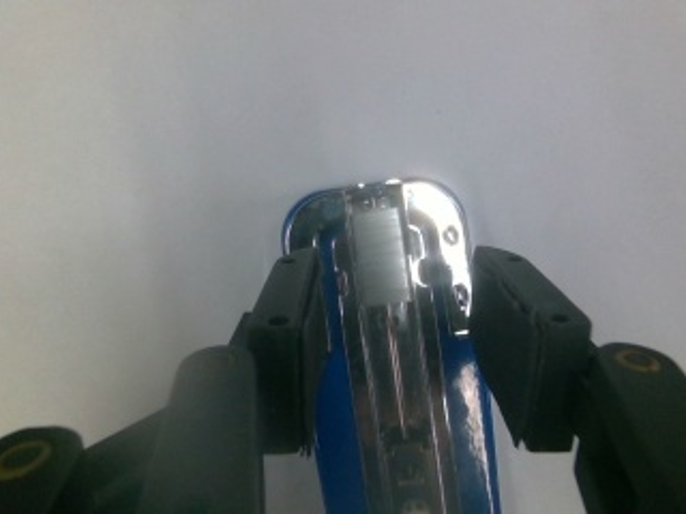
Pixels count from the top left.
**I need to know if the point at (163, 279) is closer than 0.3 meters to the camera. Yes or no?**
Yes

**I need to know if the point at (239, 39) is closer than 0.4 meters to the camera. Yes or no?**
Yes

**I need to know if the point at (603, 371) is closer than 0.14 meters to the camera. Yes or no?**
Yes

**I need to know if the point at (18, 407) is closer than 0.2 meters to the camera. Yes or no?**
Yes

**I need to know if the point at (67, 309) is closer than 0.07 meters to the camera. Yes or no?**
No

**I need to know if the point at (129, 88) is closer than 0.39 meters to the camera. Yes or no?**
Yes

